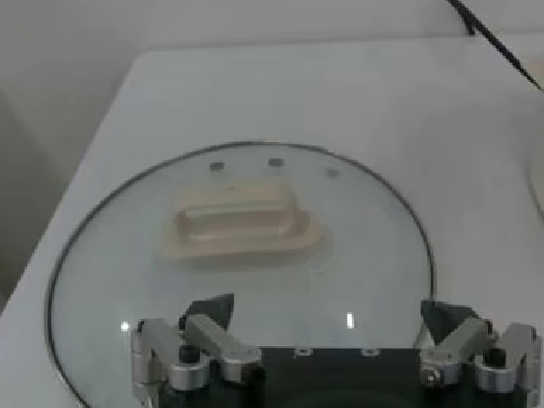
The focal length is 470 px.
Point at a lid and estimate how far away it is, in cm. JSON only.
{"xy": [268, 222], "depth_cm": 32.6}
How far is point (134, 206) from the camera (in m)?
0.40
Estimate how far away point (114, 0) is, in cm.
57.9
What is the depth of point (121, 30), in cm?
60.2
